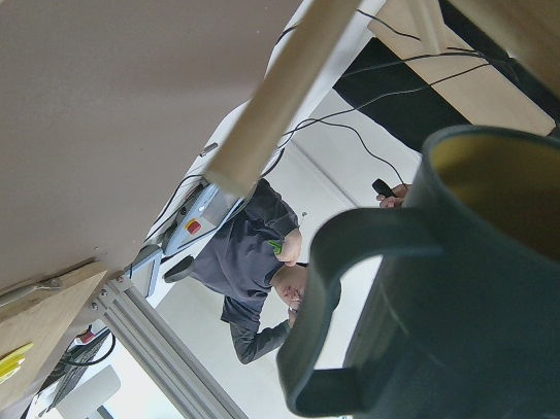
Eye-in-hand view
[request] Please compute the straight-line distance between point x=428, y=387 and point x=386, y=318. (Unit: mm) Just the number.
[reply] 22
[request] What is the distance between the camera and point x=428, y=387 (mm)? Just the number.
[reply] 139
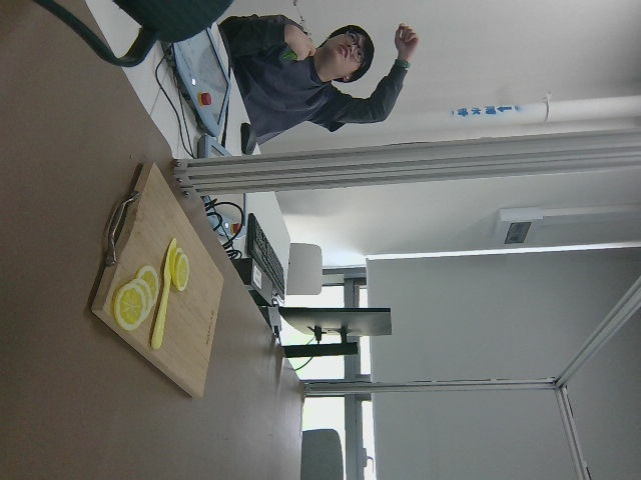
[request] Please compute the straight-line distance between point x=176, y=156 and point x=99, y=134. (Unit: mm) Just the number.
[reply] 460
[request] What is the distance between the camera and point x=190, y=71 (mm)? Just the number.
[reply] 1048
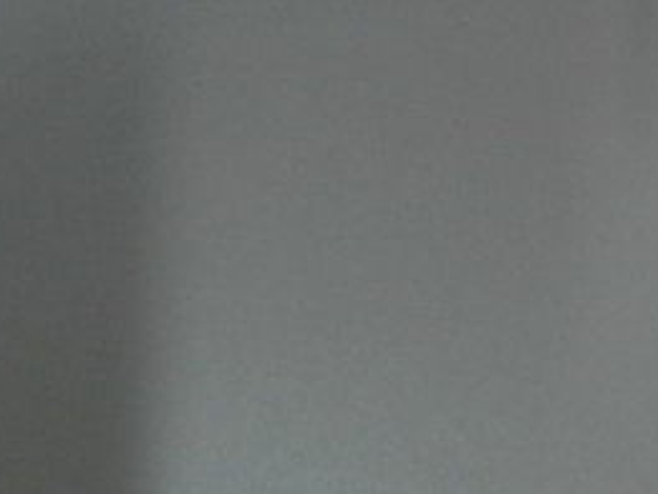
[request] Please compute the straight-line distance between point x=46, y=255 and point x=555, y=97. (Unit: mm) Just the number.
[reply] 152
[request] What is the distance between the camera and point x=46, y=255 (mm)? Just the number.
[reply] 338
